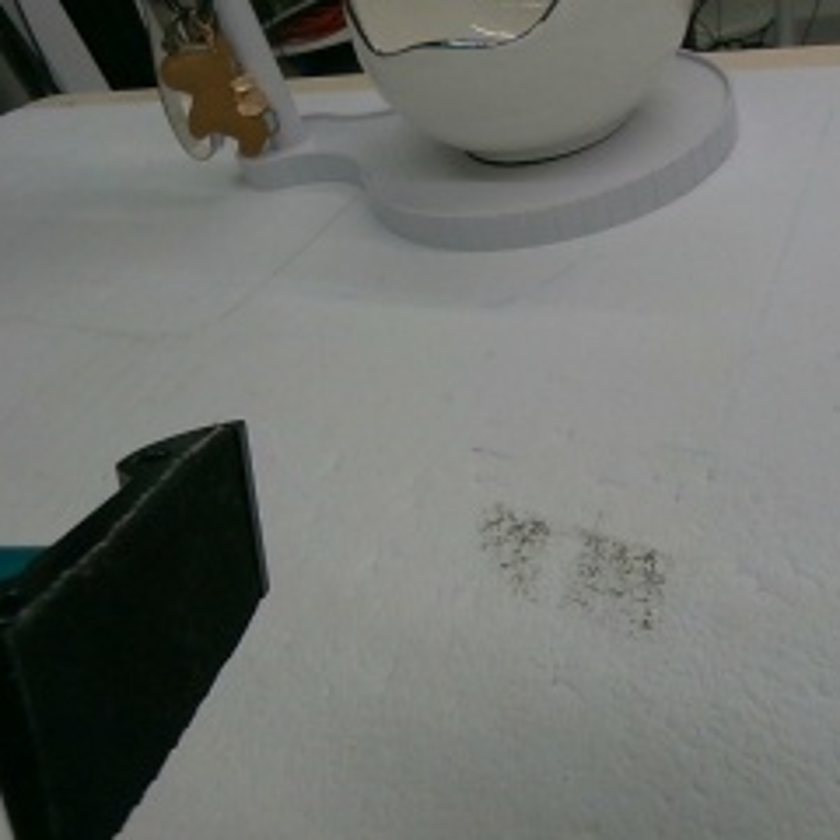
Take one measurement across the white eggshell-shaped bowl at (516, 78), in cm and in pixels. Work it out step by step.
Real size: about 10.5 cm
Edge pixels: (376, 82), (652, 82)
Size in the image = 652 - 376 = 276 px
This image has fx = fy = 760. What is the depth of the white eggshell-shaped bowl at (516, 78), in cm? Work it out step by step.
Depth = focal length * real size / size in the image = 760 * 10.5 / 276 = 28.9 cm
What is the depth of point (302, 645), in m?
0.181
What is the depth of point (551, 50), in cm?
25.7
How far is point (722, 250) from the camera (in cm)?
26.4
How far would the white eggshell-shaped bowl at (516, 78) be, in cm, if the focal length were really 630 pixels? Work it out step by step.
Depth = focal length * real size / size in the image = 630 * 10.5 / 276 = 24.0 cm
